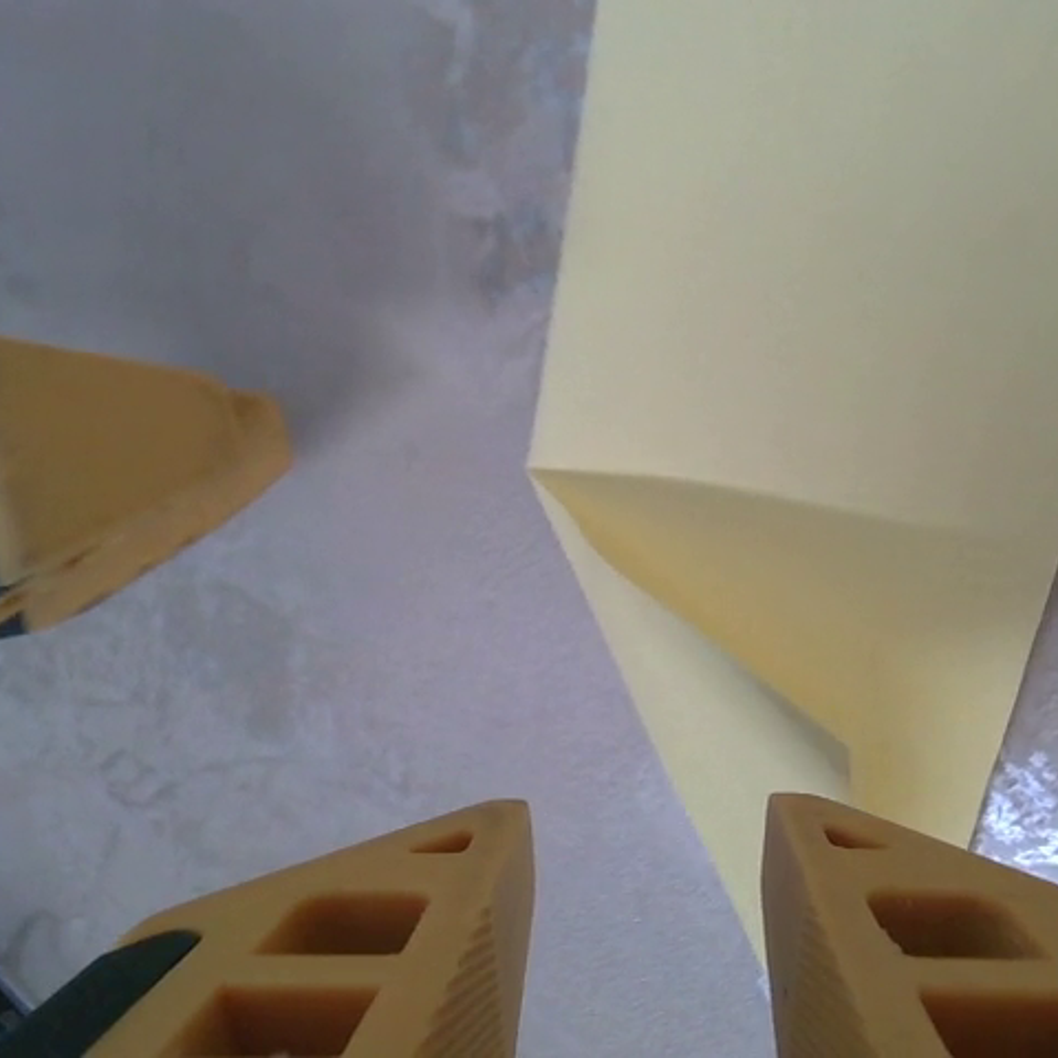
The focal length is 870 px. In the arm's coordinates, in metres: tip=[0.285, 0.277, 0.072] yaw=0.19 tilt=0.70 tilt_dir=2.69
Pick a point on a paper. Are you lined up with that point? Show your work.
Paper: pixel (871, 331)
Where the gripper would land, going straight down: (855, 708)
Gap right in the picture ~ 0.003 m
Gap up in the picture ~ 0.060 m
Picture right, in the arm's axes = (cos(yaw), sin(yaw)) = (cos(0.19), sin(0.19)) = (0.982, 0.189)
Picture up, in the arm's axes = (-sin(yaw), cos(yaw)) = (-0.189, 0.982)
Move = gap right * picture right + gap up * picture up = 0.003 * (0.982, 0.189) + 0.060 * (-0.189, 0.982) = (-0.008, 0.059) m
Target = tip + move = (0.285, 0.277) + (-0.008, 0.059) = (0.277, 0.336) m
Distance to move = sqrt((-0.008)**2 + 0.059**2) = 0.060 m
Lined up (within 0.02 m)? 0.060 >= 0.02, so no
